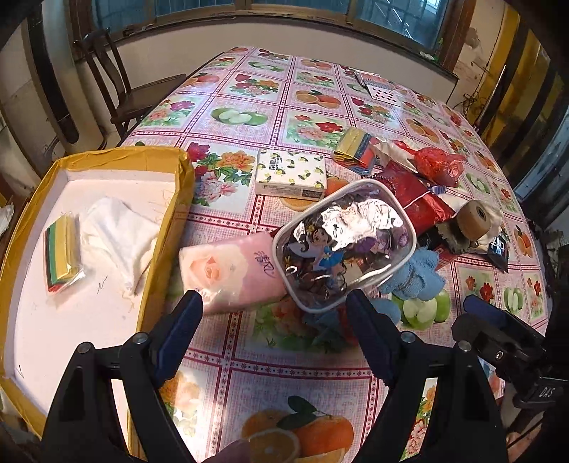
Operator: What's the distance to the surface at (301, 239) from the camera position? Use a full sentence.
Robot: In this image, the depth of the surface at (301, 239) is roughly 15.3 cm.
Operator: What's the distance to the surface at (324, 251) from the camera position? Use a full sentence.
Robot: In this image, the depth of the surface at (324, 251) is roughly 14.6 cm.
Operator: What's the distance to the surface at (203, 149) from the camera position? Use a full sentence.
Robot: In this image, the depth of the surface at (203, 149) is roughly 25.4 cm.
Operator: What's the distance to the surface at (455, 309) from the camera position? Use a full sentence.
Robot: In this image, the depth of the surface at (455, 309) is roughly 17.5 cm.
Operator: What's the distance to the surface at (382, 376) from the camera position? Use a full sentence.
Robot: In this image, the depth of the surface at (382, 376) is roughly 6.1 cm.
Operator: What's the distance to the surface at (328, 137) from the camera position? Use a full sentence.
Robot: In this image, the depth of the surface at (328, 137) is roughly 29.2 cm.
